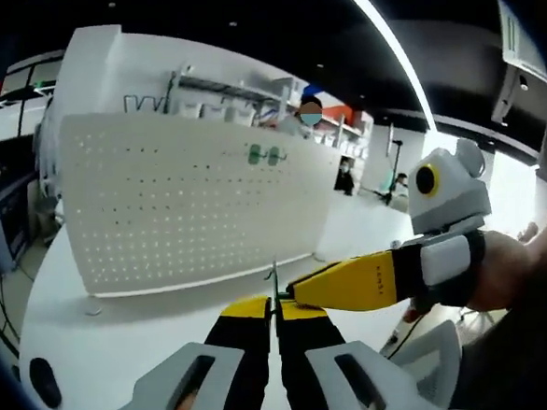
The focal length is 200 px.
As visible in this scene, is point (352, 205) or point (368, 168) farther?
point (368, 168)

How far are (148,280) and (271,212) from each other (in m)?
0.34

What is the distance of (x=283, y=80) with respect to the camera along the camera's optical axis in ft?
8.84

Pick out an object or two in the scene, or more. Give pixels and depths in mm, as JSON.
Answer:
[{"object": "white pegboard", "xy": [192, 199], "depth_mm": 364}]

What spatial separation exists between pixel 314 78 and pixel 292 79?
97.6 centimetres

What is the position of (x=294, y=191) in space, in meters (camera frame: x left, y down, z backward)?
(-0.056, -0.035, -0.528)

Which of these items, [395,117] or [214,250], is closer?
[214,250]

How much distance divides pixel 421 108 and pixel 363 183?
8.300 ft

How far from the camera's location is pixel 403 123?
420.5 cm

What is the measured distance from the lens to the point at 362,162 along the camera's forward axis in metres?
4.64

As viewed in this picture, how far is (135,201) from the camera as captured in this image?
11.53 inches

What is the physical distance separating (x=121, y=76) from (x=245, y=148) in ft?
8.90

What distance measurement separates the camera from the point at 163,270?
1.202ft

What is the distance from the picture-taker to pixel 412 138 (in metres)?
4.17

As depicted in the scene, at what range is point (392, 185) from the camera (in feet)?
7.02

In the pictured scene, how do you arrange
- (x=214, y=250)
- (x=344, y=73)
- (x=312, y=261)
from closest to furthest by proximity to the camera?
(x=214, y=250) → (x=312, y=261) → (x=344, y=73)

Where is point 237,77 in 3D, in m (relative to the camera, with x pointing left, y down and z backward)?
(0.553, -1.989, -2.591)

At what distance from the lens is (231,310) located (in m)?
0.09
